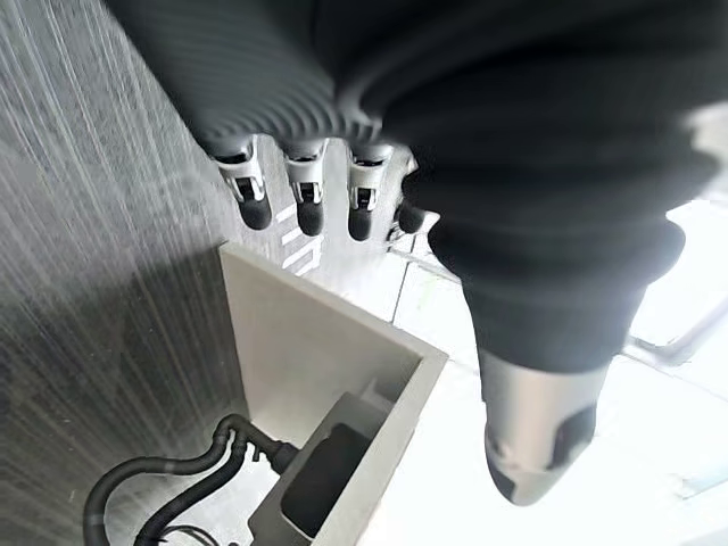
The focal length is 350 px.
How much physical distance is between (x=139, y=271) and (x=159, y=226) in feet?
0.393

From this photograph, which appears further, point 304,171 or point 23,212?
point 23,212

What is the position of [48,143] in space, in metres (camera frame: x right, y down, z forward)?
(-0.555, -0.260, 0.601)

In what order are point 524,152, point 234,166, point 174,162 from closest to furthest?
point 524,152, point 234,166, point 174,162

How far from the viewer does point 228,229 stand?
1.073 meters

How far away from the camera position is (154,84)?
0.708 metres

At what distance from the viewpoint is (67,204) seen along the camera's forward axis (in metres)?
0.668

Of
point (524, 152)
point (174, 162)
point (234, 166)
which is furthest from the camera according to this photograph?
point (174, 162)

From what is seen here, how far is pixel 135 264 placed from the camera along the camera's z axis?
0.845 metres

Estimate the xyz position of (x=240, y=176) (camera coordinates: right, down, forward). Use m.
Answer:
(-0.057, -0.051, 0.153)

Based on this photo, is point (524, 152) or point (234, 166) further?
point (234, 166)

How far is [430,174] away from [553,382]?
0.140ft

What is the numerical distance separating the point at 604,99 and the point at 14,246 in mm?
879

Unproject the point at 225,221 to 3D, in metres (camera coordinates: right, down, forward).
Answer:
(-0.434, -0.220, 1.053)

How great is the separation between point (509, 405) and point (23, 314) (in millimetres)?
920

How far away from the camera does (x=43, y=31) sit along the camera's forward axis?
0.528 metres

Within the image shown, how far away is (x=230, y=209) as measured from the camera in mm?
1045

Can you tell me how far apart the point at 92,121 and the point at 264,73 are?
2.650ft

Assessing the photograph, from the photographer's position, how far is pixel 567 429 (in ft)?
0.229

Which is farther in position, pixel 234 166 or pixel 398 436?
pixel 398 436

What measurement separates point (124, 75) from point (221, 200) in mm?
372

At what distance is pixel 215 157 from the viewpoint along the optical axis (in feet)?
0.411

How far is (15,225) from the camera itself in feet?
2.000
